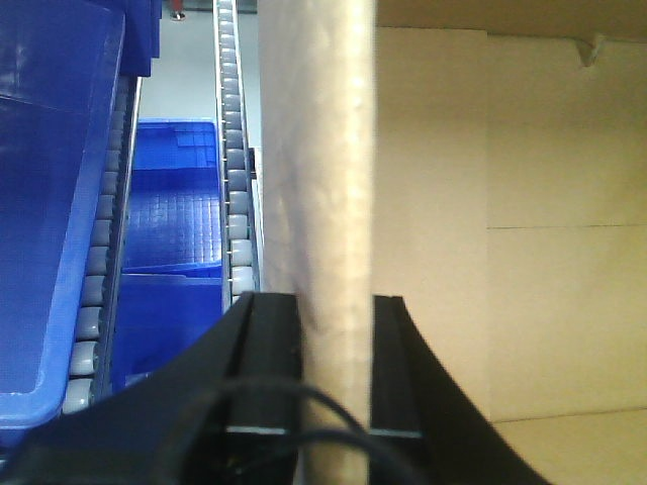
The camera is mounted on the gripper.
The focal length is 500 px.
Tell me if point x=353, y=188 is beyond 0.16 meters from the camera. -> no
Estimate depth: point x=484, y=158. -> 0.344 meters
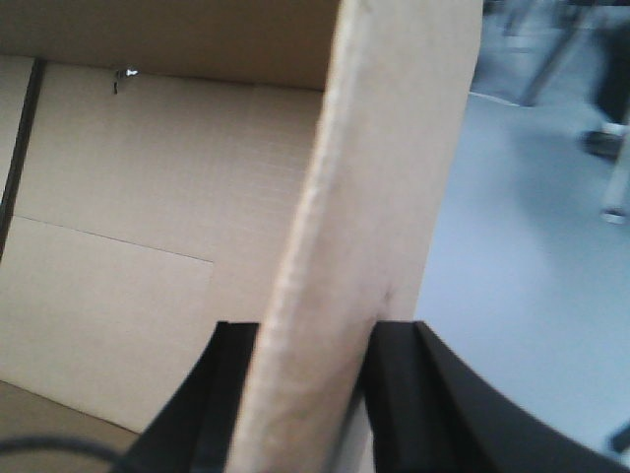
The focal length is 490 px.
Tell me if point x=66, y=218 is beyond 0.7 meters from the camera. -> no
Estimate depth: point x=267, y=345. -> 0.073 meters
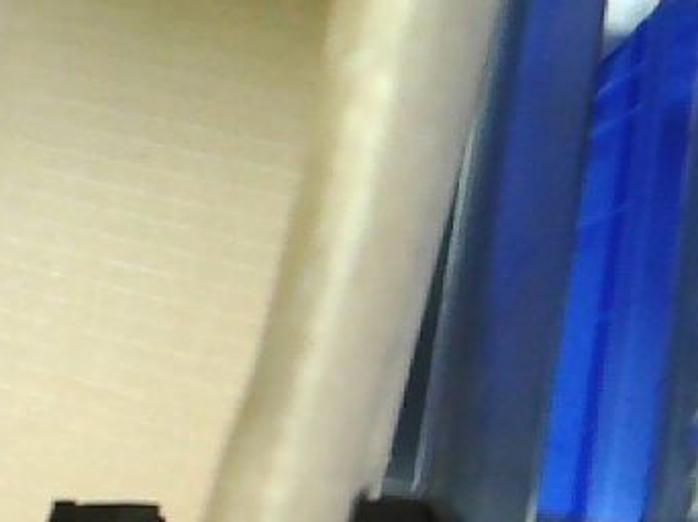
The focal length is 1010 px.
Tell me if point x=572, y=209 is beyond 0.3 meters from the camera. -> yes
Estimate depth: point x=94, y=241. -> 0.309 meters
